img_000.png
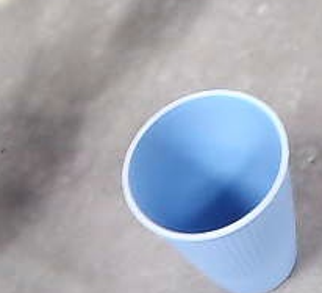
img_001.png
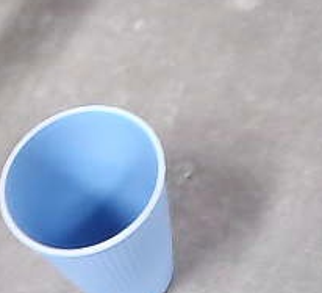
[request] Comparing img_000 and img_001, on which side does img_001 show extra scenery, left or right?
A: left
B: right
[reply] B
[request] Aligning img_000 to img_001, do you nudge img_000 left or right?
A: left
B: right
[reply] A
